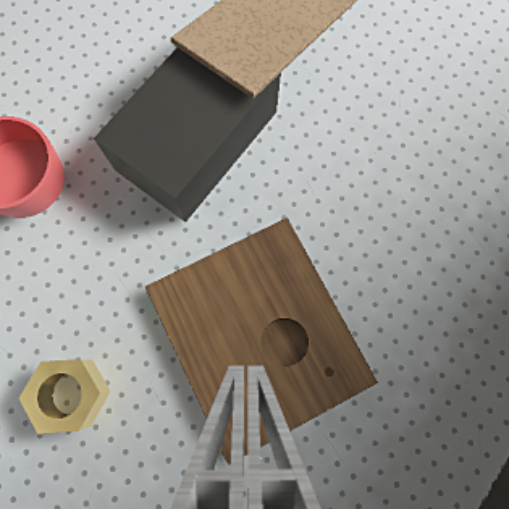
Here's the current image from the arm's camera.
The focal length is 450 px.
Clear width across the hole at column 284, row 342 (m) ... 0.028 metres
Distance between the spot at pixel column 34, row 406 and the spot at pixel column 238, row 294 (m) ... 0.128 metres
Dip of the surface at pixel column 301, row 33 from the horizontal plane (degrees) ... 15 deg
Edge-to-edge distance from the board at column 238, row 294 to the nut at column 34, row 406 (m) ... 0.045 metres
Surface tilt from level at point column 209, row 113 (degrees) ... 0 deg
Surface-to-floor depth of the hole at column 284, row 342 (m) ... 0.009 metres
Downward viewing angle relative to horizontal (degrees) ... 76 deg
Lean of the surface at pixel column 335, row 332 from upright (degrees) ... 90 deg
